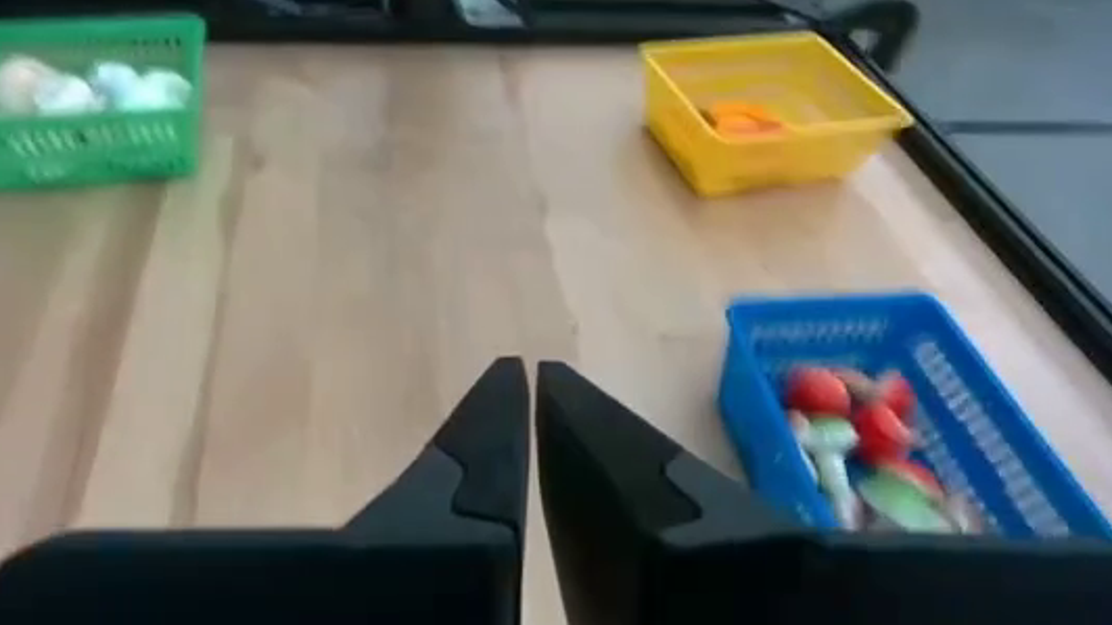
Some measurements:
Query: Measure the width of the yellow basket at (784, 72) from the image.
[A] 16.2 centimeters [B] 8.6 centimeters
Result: [A]
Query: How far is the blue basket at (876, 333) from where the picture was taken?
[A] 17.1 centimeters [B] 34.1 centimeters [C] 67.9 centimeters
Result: [B]
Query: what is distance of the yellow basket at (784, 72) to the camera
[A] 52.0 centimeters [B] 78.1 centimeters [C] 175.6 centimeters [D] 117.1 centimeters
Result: [A]
